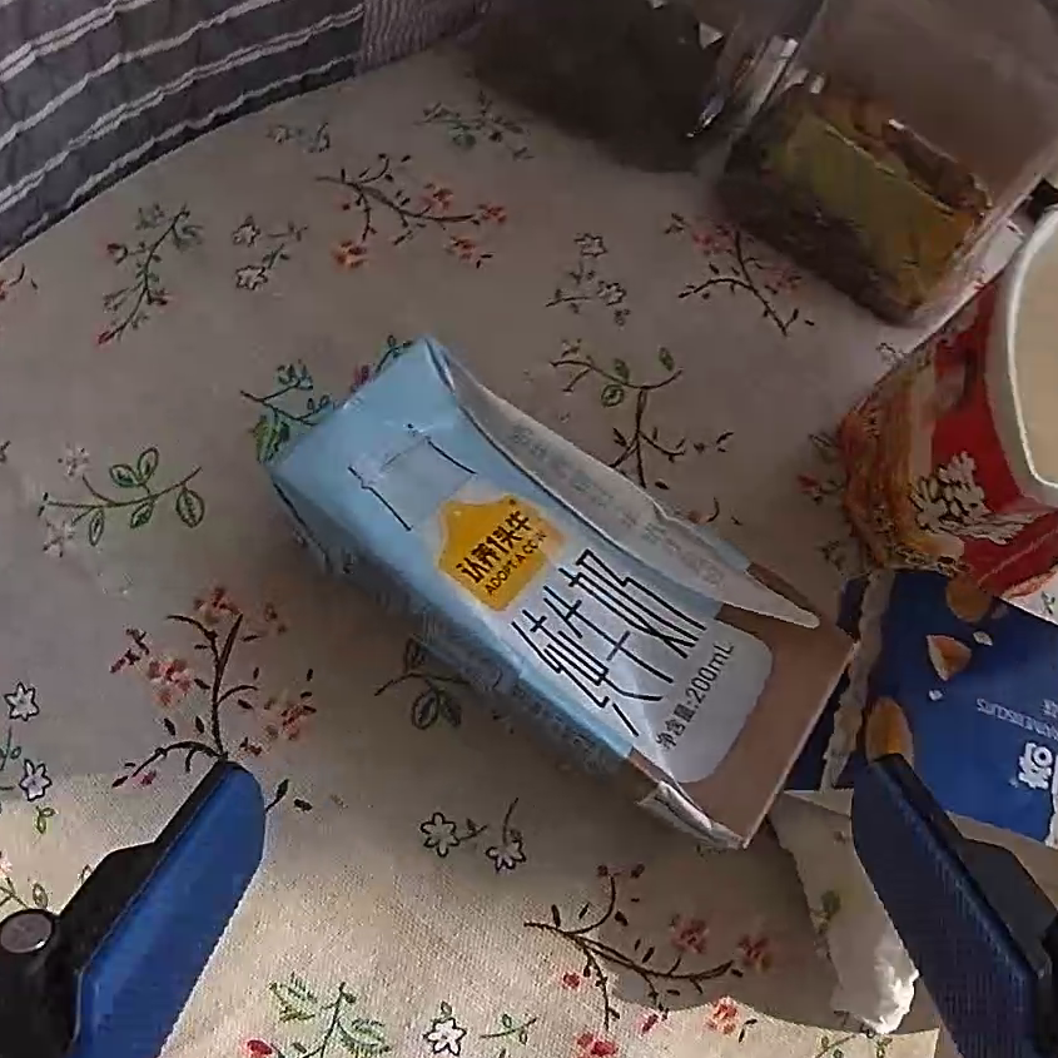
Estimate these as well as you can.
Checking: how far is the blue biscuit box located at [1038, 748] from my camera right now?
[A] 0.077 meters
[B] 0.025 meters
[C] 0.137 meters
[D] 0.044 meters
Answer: [C]
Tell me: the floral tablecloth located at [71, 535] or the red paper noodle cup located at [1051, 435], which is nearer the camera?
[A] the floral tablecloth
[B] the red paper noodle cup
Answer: [A]
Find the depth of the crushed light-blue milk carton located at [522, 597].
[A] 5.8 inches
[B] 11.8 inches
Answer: [A]
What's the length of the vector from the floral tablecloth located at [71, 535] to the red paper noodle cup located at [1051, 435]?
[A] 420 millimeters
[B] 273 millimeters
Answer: [B]
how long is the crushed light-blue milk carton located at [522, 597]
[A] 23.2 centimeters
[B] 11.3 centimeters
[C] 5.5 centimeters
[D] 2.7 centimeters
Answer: [B]
